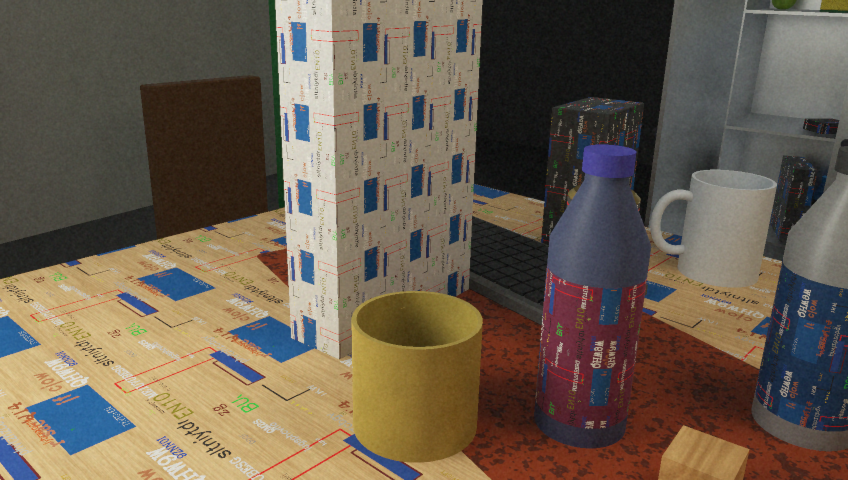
Which sits further from the lens, the mug at (720, 226) or the bottle at (593, 306)? Tell me briefly. The farther one is the mug.
What distance separates the point at (194, 10) from the point at (704, 159)? No need to be exact. Tell me briefly. roughly 228 cm
From the camera's viewpoint, is the point at (321, 197) closer in than the point at (773, 469)? No.
Tell me if the point at (704, 159) is nearer to the camera than 300 cm. Yes.
